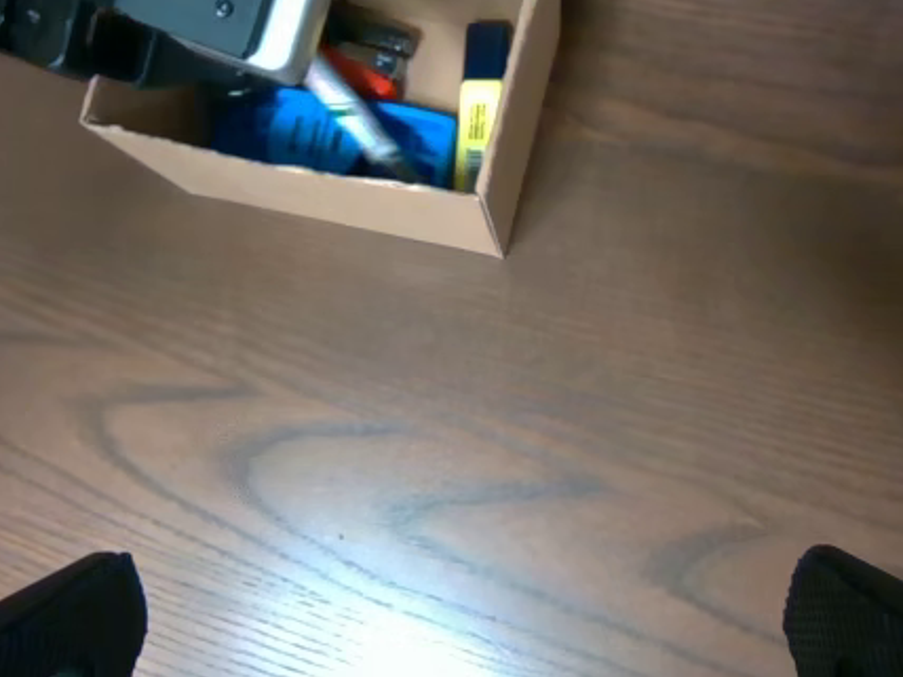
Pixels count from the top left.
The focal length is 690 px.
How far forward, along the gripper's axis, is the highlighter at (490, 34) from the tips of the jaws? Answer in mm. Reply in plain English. 339 millimetres more.
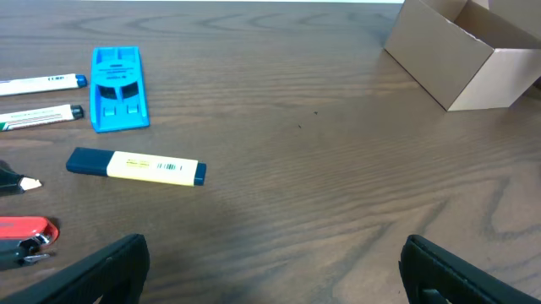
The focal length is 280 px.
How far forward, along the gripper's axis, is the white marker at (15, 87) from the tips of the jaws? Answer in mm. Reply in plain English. 219 millimetres more.
